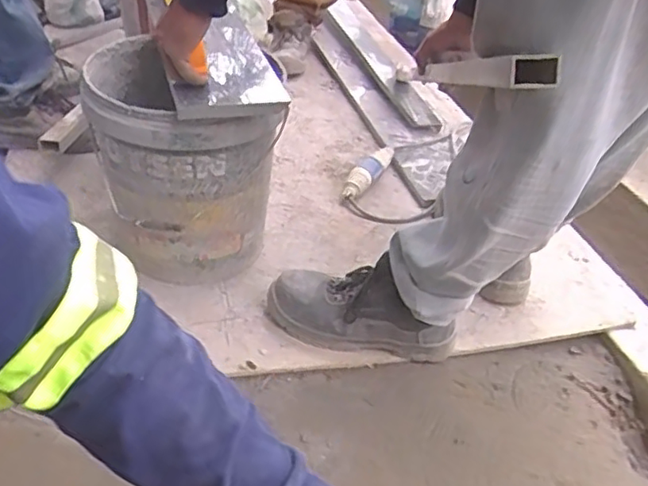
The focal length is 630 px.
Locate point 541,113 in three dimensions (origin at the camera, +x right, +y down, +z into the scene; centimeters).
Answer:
(22.3, -13.3, 64.6)

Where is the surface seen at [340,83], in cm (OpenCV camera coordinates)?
(4.5, -43.7, 172.8)

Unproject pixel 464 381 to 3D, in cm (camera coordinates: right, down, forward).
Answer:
(21.4, 21.1, 95.8)

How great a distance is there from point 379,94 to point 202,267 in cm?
78.3

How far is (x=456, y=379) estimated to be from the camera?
3.138 feet

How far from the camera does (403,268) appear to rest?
86.6 cm

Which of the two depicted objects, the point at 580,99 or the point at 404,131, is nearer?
the point at 580,99

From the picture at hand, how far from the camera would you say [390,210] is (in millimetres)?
1257

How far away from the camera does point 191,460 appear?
0.385 m

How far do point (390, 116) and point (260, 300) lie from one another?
714 millimetres

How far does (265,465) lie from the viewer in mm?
408

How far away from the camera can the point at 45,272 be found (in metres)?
0.319

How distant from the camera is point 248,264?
1.085m

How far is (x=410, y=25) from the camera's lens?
217.0 cm

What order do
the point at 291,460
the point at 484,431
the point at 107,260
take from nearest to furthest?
the point at 107,260
the point at 291,460
the point at 484,431

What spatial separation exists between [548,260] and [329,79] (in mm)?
861

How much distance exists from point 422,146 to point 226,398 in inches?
44.11

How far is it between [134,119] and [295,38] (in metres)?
1.070

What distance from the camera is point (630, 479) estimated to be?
2.850ft

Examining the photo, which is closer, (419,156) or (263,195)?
(263,195)

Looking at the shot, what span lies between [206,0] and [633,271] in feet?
4.049

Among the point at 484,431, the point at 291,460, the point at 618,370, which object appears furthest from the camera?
the point at 618,370

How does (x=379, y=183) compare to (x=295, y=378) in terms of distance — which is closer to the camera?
(x=295, y=378)
